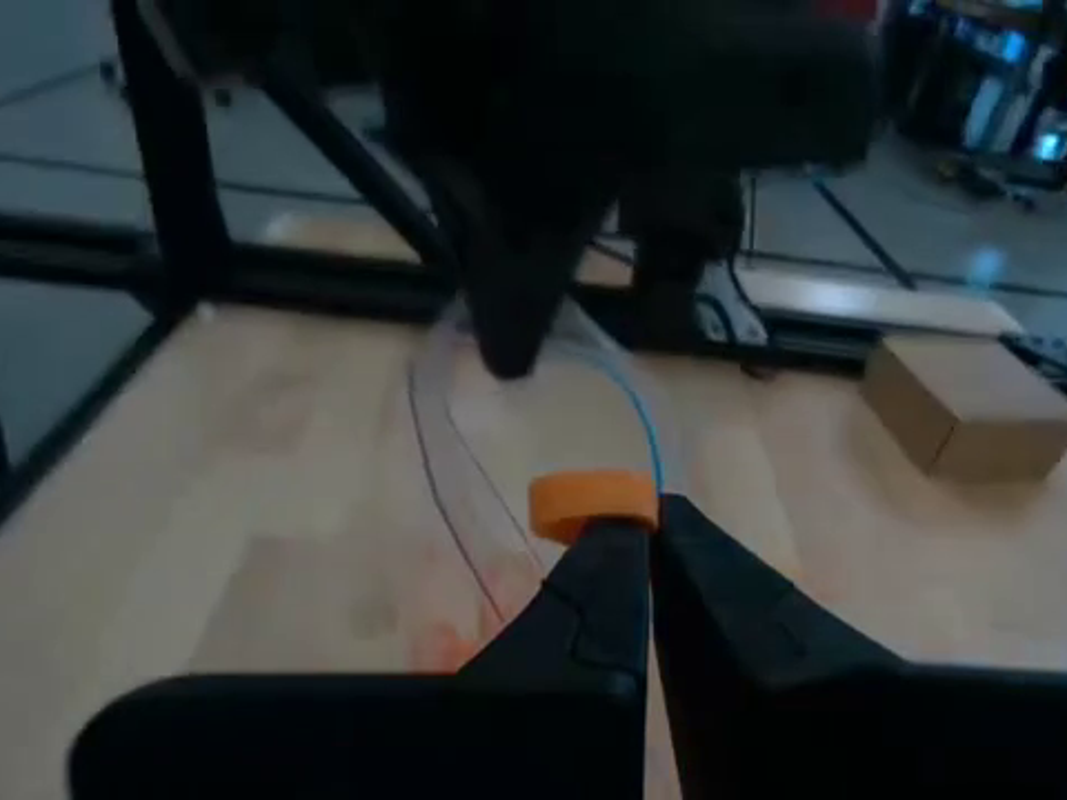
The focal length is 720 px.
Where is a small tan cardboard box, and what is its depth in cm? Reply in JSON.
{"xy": [985, 425], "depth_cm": 47.7}
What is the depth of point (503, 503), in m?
0.418
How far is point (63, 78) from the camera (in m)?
3.214
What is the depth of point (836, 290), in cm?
72.8
